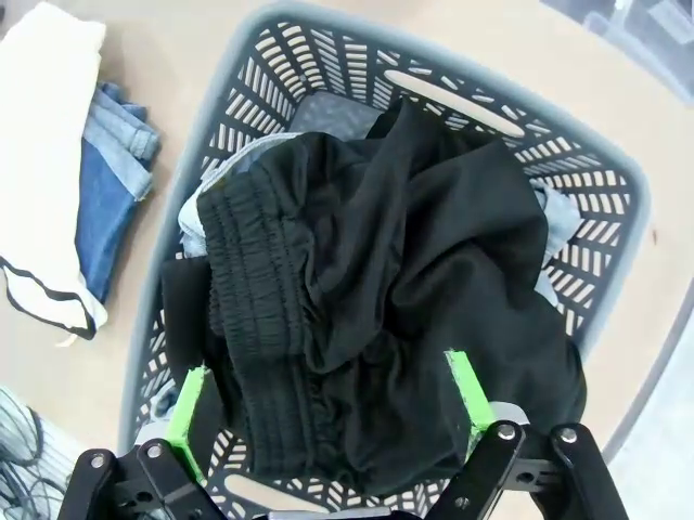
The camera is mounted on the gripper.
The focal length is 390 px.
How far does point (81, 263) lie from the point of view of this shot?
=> Estimated at 27.8 cm.
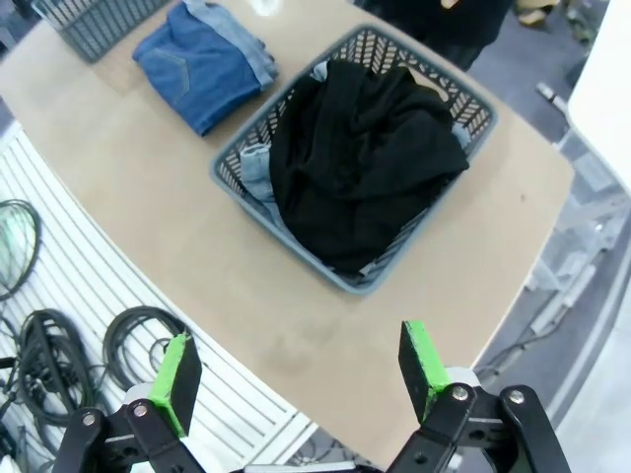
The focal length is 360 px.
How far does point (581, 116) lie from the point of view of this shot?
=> Estimated at 55.8 cm.
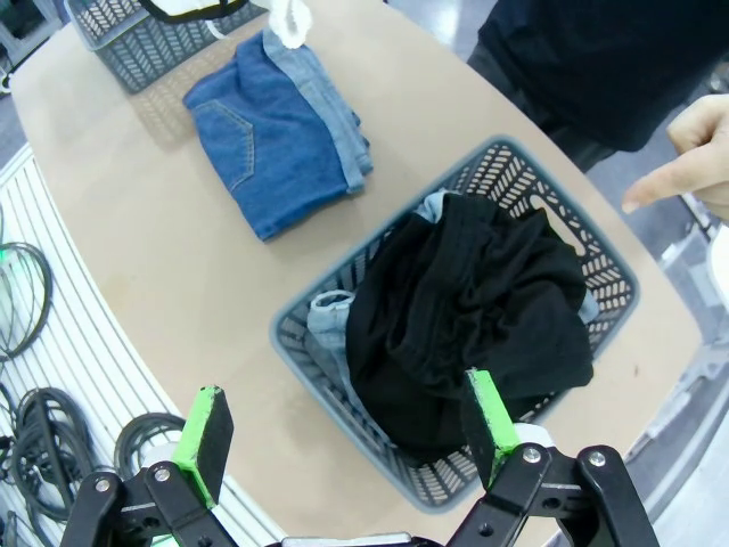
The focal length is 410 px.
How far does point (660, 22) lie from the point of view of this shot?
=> Estimated at 35.7 cm.
